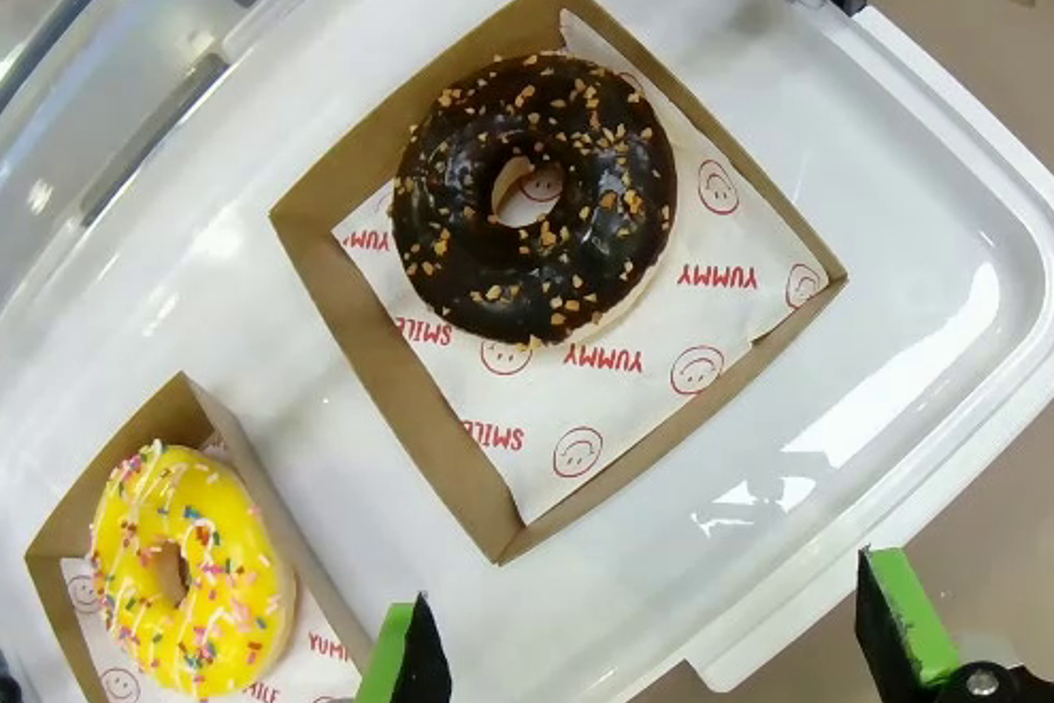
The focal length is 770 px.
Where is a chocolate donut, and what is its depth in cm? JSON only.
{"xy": [524, 286], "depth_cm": 22.0}
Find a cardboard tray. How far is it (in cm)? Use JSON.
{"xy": [358, 165], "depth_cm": 25.2}
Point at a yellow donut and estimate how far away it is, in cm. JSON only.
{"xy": [207, 644], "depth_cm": 22.2}
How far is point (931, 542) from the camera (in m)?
0.23
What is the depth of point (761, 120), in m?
0.25
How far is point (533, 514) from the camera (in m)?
0.24
